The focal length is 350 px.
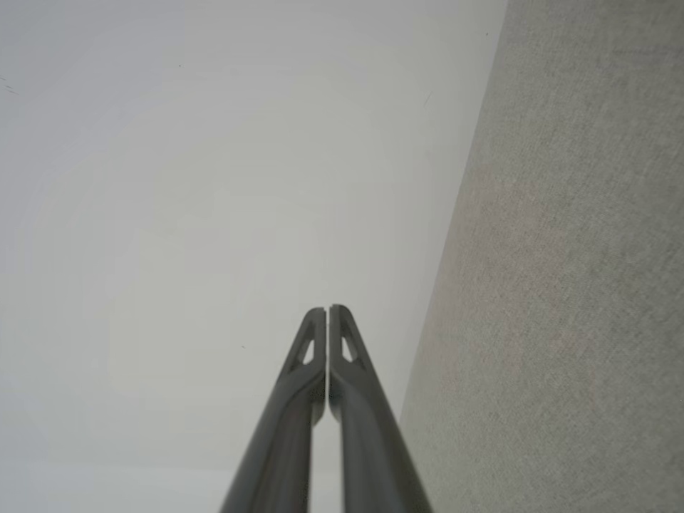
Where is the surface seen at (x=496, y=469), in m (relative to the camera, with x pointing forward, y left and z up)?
(0.276, -0.119, -0.165)

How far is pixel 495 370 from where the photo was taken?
0.924 feet

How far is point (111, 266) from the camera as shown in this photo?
0.596 meters

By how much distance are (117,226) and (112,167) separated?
99mm

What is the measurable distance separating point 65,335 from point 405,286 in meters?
0.671

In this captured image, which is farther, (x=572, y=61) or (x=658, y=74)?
(x=572, y=61)

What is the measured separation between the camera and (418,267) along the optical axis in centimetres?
67.0

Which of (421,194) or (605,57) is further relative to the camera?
(421,194)

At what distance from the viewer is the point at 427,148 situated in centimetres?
56.6

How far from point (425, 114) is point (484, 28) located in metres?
0.133

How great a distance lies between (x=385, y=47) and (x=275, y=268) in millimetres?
392

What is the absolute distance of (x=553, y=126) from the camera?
0.228m

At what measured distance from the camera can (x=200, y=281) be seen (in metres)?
0.632

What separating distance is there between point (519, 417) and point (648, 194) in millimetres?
165

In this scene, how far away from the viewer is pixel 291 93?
50.7 centimetres

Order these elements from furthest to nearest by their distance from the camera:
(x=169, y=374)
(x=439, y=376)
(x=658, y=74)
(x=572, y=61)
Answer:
(x=169, y=374), (x=439, y=376), (x=572, y=61), (x=658, y=74)

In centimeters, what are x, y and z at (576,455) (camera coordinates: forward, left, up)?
(19.5, -12.7, -10.8)

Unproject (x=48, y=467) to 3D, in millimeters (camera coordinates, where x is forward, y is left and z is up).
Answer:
(827, 747, -538)

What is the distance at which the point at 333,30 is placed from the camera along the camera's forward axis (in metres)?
0.476

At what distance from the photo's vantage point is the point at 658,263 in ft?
0.503

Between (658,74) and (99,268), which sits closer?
(658,74)

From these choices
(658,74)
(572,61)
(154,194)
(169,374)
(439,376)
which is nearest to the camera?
(658,74)

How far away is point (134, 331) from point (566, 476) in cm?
70.8
